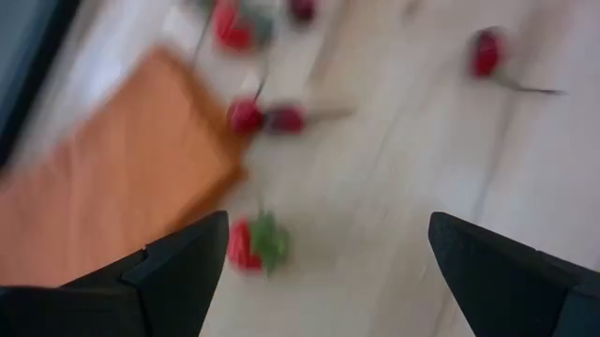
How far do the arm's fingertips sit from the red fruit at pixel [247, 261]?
Roughly 0.075 m
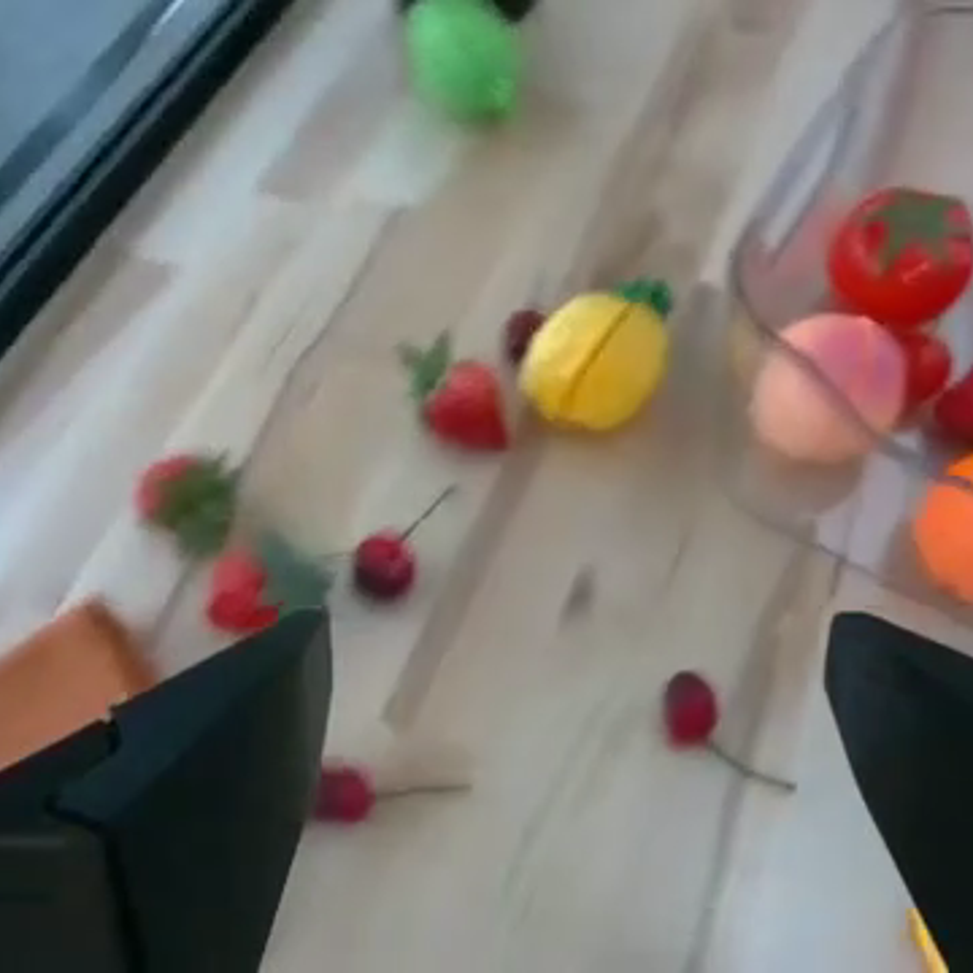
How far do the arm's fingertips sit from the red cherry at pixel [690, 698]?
Roughly 0.185 m
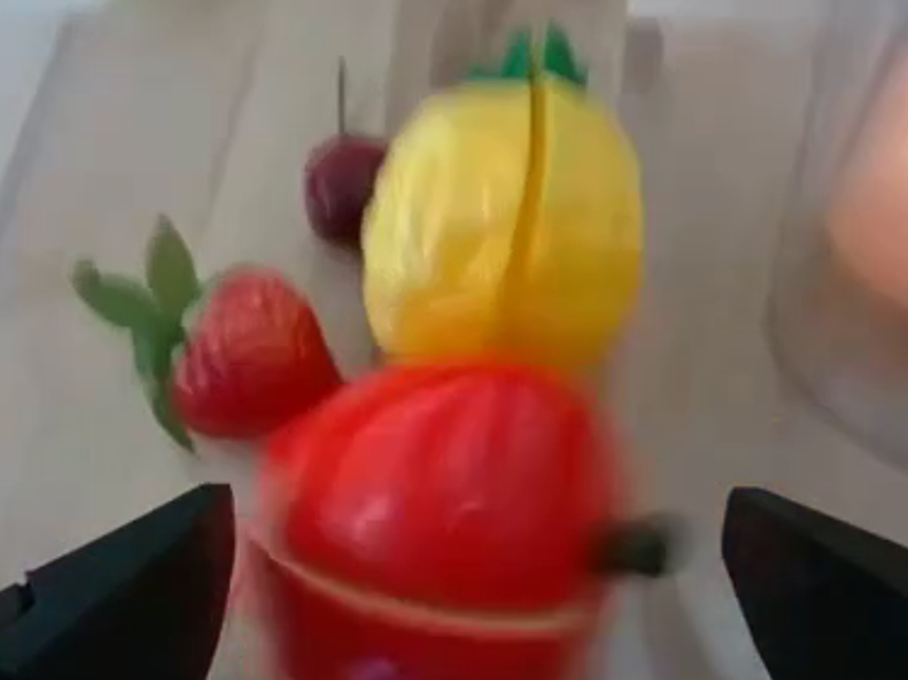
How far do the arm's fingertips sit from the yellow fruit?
Roughly 0.046 m
